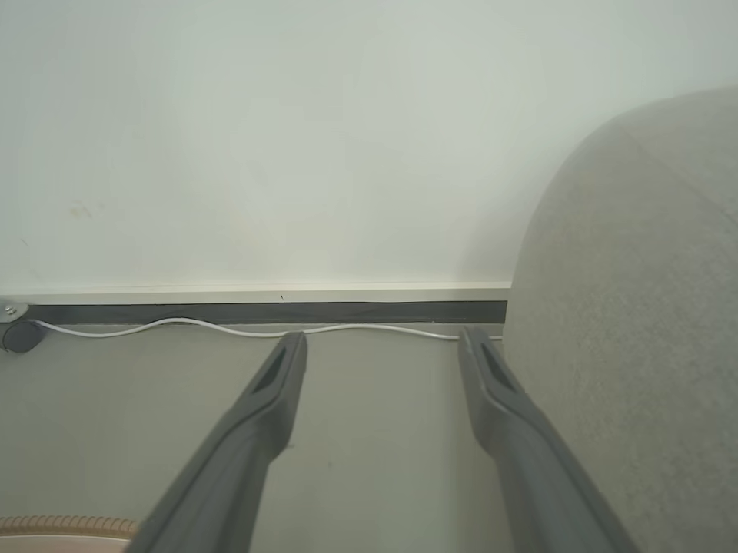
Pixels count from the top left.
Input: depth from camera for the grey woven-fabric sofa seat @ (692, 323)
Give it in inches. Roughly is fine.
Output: 5
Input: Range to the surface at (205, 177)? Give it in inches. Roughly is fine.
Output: 19
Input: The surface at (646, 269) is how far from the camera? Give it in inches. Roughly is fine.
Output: 6
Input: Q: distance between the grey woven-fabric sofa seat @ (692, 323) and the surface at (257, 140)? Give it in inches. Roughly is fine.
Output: 17
